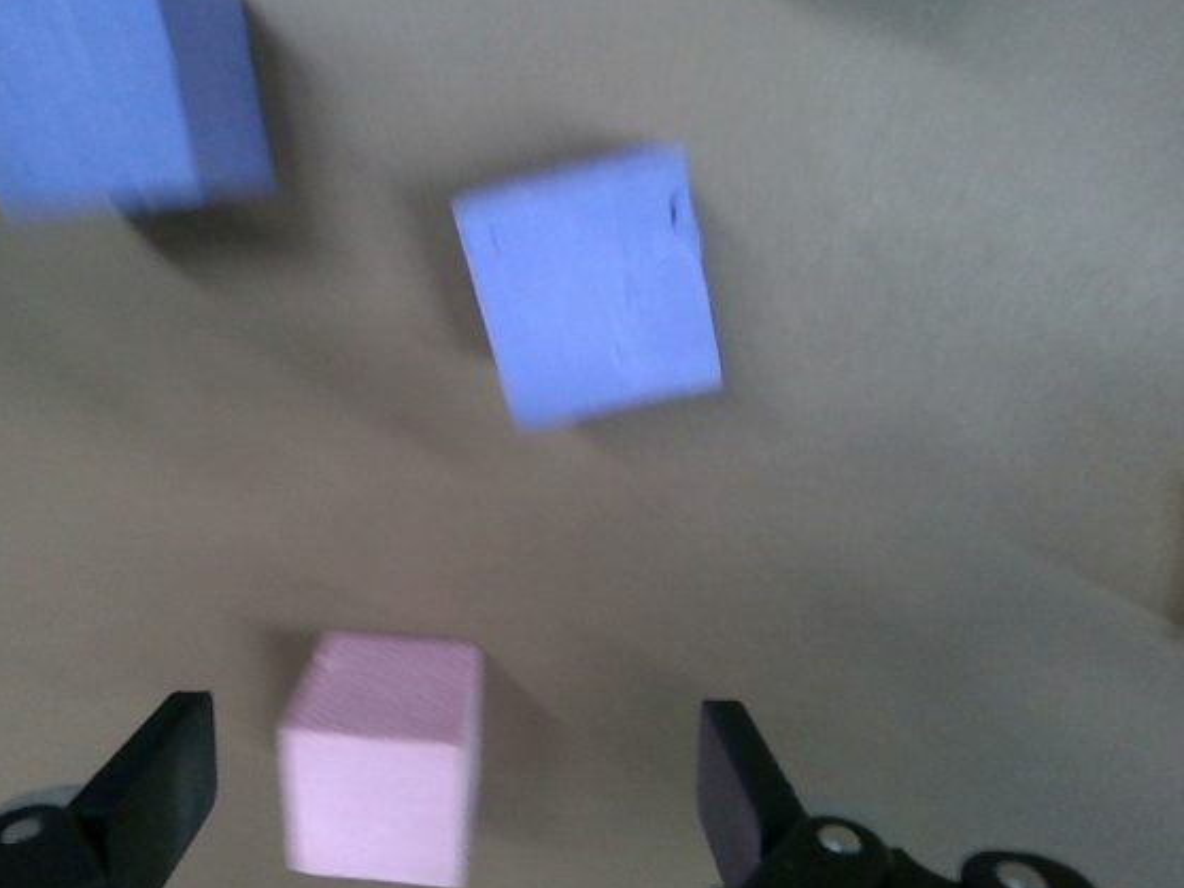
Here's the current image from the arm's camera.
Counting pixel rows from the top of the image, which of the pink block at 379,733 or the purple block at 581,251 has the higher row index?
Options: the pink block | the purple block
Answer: the pink block
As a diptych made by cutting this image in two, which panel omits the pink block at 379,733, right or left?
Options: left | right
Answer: right
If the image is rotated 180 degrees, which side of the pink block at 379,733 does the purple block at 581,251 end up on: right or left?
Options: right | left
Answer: left
